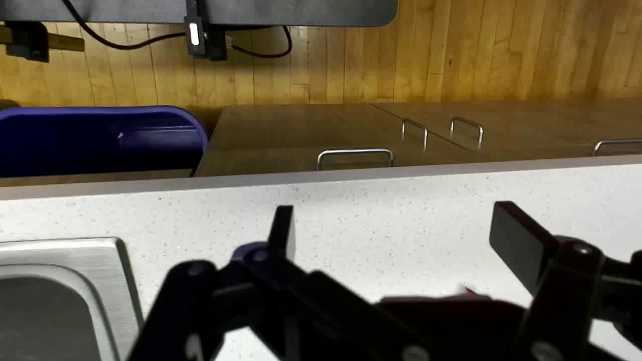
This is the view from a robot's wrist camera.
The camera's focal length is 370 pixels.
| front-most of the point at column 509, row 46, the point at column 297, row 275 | the point at column 297, row 275 |
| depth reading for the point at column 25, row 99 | 1.082 meters |
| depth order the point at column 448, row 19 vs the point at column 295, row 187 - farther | the point at column 448, row 19 |
